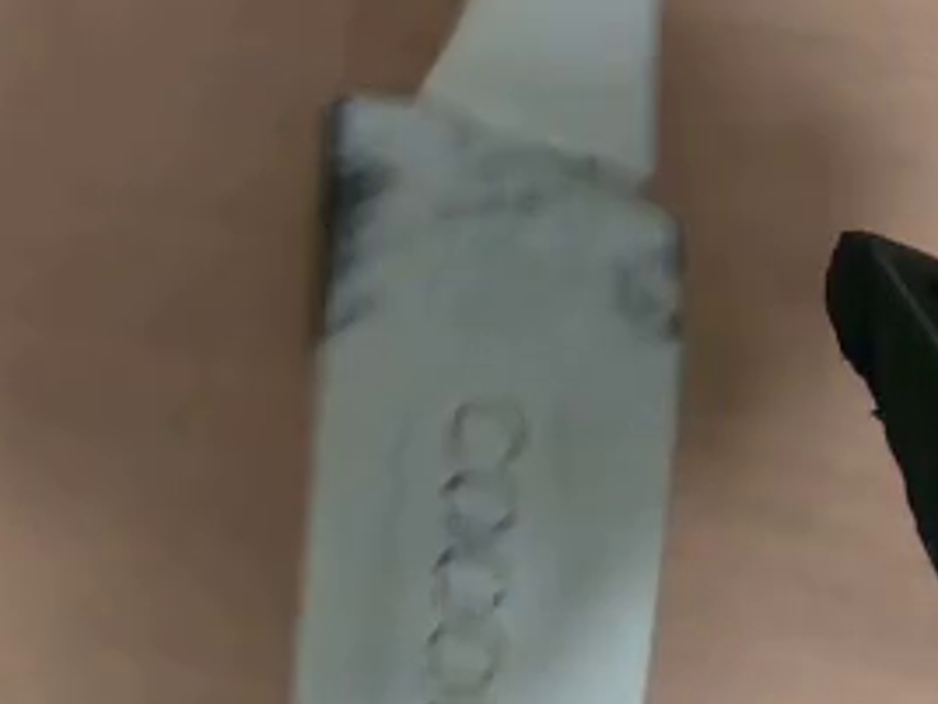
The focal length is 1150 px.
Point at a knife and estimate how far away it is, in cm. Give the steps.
Position in the image: (502, 327)
Edges: (328, 269), (677, 292)
Size in the image = √((677 - 328)² + (292 - 269)²) = 350 px
Real size ≈ 4.9 cm
Distance = focal length × real size / size in the image = 1150 × 4.9 / 350 = 16.1 cm
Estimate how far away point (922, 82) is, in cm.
17.7
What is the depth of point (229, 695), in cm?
16.8
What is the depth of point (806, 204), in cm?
17.5
